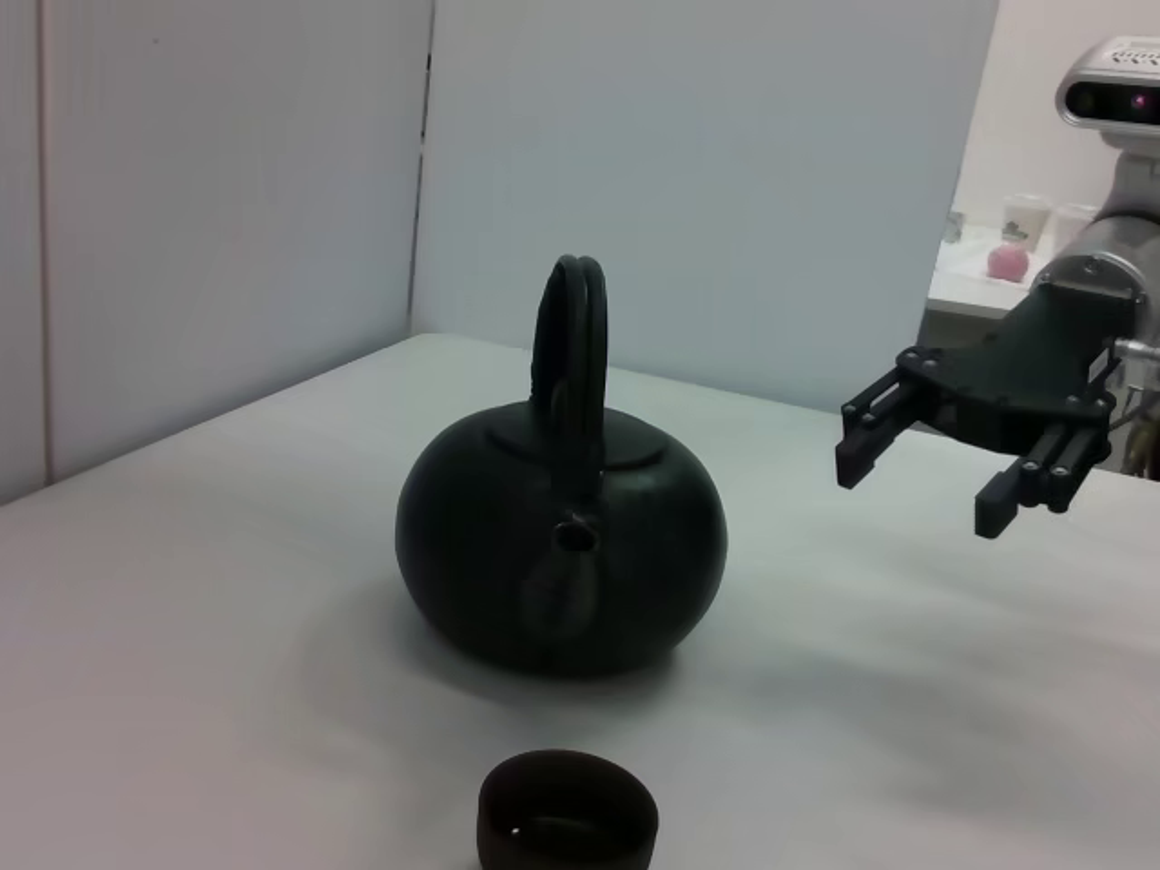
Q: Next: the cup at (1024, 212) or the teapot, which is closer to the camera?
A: the teapot
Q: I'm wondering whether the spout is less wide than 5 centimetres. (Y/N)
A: Y
